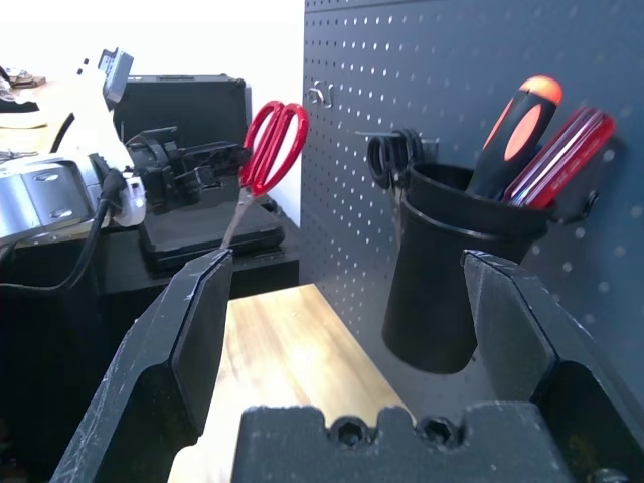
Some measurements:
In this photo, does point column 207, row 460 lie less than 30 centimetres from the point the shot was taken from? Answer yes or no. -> No
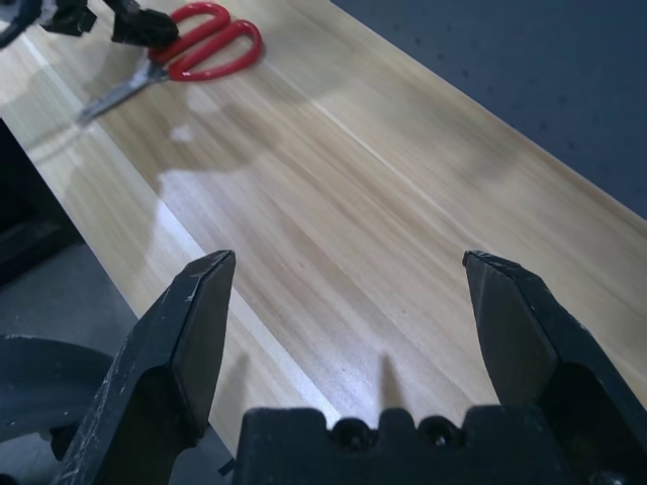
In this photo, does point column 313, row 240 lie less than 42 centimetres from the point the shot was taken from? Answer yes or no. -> Yes
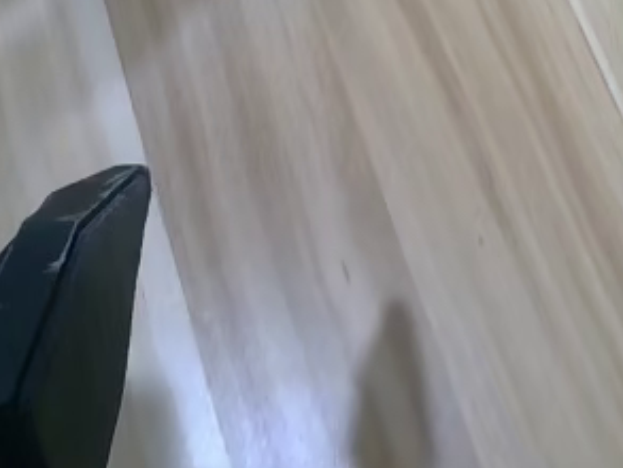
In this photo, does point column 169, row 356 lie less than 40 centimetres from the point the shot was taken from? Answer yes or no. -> Yes
